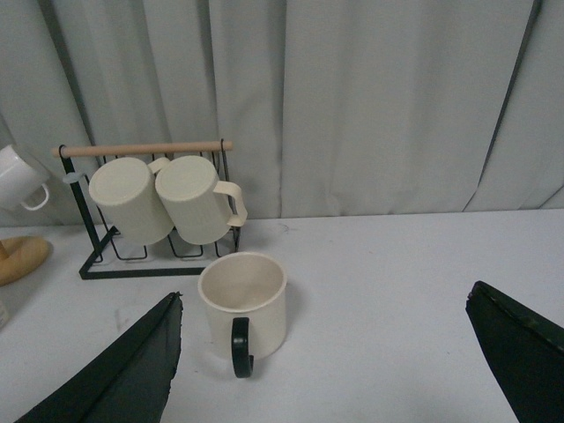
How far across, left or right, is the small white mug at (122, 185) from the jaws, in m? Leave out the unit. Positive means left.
0.199
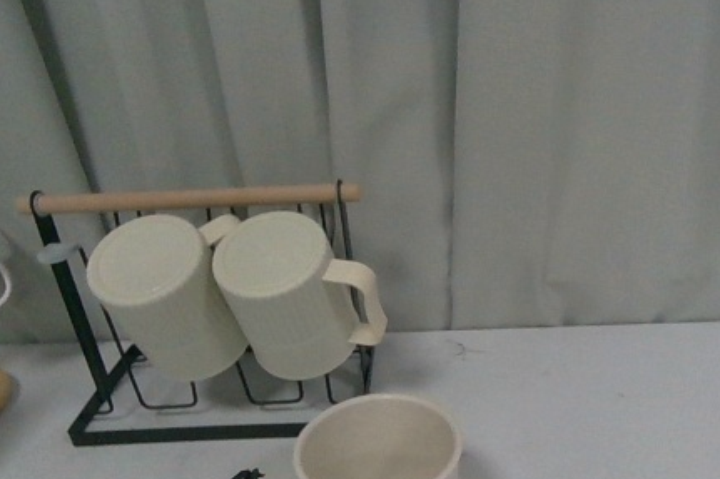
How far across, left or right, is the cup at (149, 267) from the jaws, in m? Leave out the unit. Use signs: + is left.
0.199
